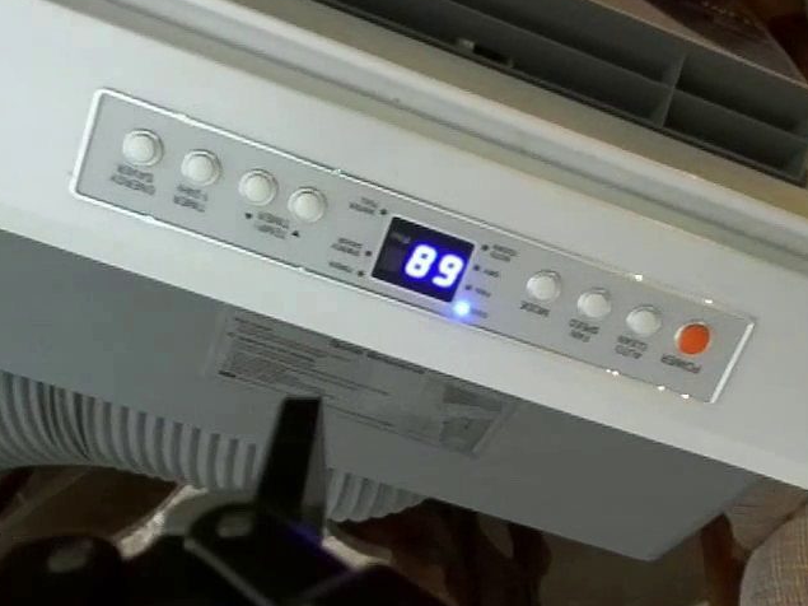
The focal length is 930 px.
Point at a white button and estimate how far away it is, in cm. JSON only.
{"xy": [140, 147], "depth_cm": 39.8}
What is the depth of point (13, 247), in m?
0.447
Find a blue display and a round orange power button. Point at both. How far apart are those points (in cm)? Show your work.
Blue display: at (424, 259), depth ≈ 42.3 cm
Round orange power button: at (695, 331), depth ≈ 44.2 cm
Offset in the image plane ≈ 13.3 cm
Depth offset = 44.2 − 42.3 = 1.9 cm
Straight-line distance = √(offset in the image plane² + depth offset²) = √(13.3² + 1.9²) = 13.4 cm
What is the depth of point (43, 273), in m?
0.458
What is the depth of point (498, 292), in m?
0.430
